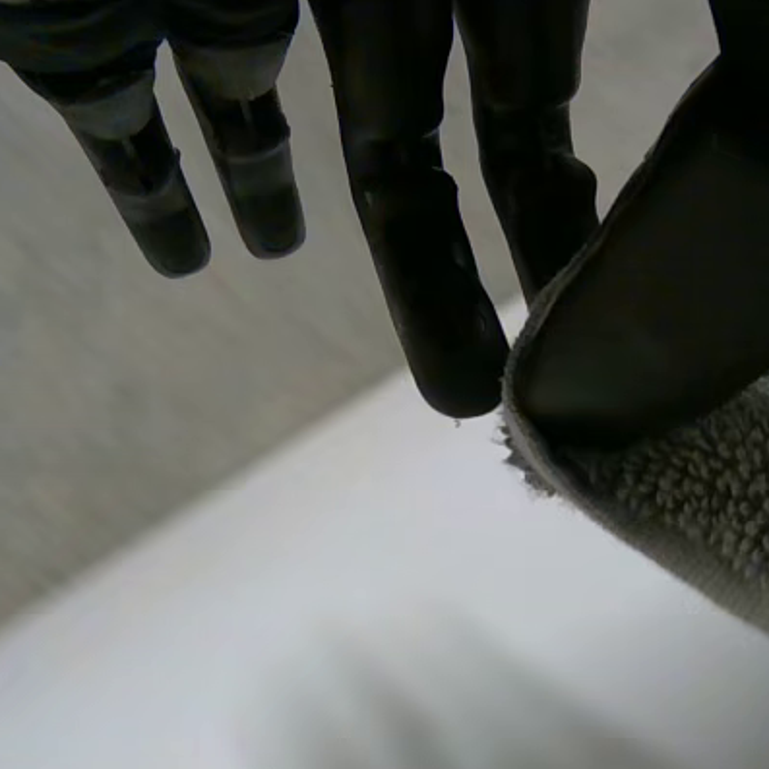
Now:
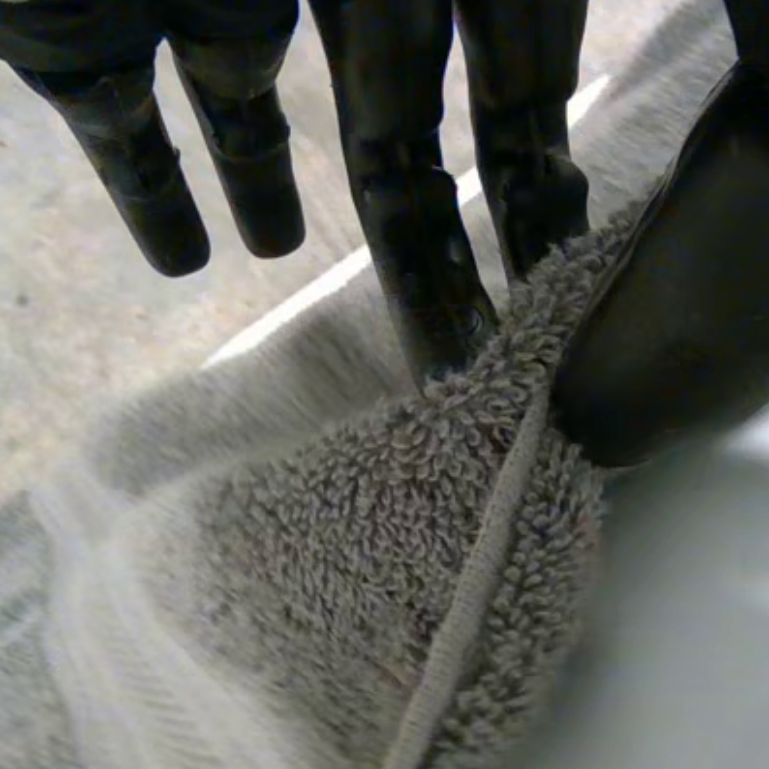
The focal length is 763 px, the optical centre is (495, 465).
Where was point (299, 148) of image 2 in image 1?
hidden
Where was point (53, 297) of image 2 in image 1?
[151, 391]
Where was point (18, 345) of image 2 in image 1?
[116, 433]
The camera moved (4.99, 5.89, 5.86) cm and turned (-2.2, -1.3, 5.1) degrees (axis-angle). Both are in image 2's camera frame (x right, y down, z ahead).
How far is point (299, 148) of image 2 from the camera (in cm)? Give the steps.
Same point in image 1: hidden, so can't triangulate
Estimated depth: about 57.1 cm
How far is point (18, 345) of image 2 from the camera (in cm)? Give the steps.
Same point in image 1: (116, 433)
Lens distortion: small
Without the rotation = (116, 433) rotated by (2.2, 1.3, -5.1) degrees = (134, 437)
Shift in x = 134 - 18 = 116 px
Pixels from centre = 134 - 495 = -361 px
Depth = (focal length * move right - pixels from centre * move ahead) / shift = (763 * 4.99 - (-361) * 5.86) / 116 = (3807.37 - (-2115.46)) / 116 = 5922.83 / 116 = 51.1 cm
